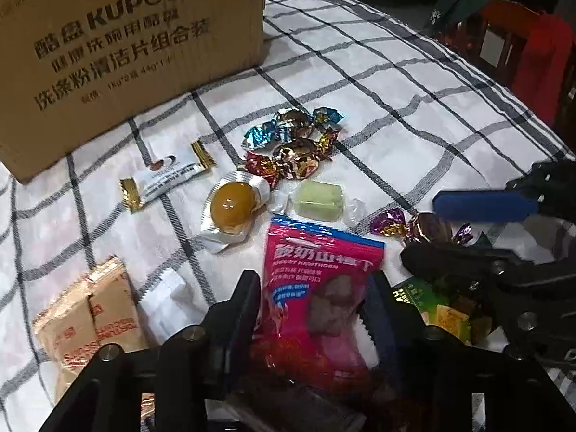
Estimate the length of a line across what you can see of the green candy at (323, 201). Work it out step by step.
Real size ≈ 2.9 cm
Edge pixels: (289, 195), (344, 206)
Size in the image = √((344 − 289)² + (206 − 195)²) = 56 px
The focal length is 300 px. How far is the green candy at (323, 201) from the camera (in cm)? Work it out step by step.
Depth = focal length × real size ÷ size in the image = 300 × 2.9 ÷ 56 = 15.5 cm
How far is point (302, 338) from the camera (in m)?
0.099
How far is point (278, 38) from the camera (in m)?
0.269
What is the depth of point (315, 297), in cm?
11.3
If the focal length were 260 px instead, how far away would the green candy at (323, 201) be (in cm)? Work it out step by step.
Depth = focal length × real size ÷ size in the image = 260 × 2.9 ÷ 56 = 13.5 cm
